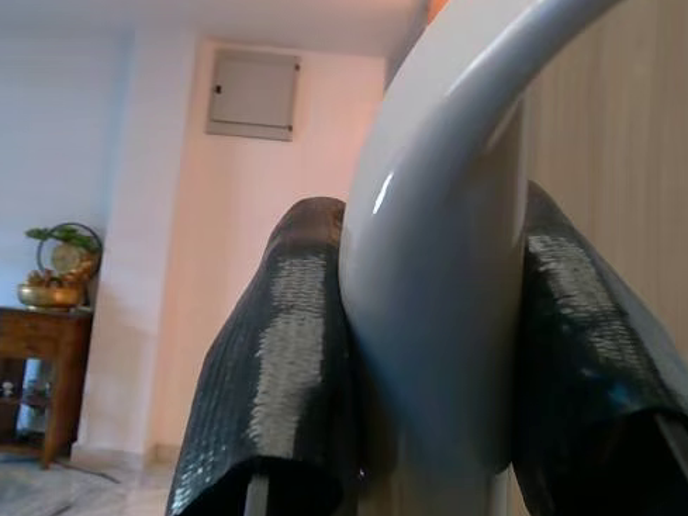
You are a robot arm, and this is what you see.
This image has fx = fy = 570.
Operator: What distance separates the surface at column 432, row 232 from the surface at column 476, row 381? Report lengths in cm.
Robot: approx. 1.9 centimetres
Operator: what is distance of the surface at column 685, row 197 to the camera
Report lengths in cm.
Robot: approx. 78.9 centimetres
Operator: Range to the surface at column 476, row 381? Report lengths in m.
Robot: approx. 0.065 metres
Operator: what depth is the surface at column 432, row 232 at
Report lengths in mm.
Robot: approx. 57 millimetres
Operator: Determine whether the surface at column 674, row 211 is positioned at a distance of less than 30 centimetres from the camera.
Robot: no
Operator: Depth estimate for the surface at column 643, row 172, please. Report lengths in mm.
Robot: approx. 790 millimetres
